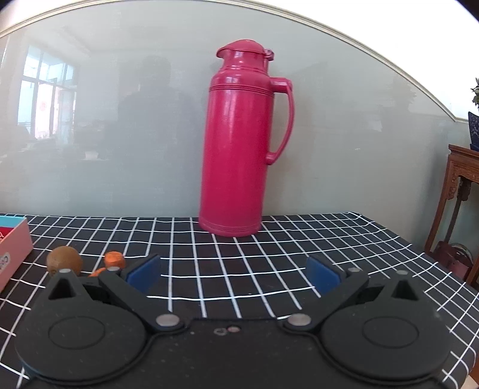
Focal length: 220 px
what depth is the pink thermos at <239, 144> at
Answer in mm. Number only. 402
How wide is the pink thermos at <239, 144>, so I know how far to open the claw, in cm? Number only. 16.3
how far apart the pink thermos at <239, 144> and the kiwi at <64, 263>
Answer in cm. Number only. 34.8
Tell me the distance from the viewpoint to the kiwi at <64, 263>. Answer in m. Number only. 0.216
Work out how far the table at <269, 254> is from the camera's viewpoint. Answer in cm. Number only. 38.7
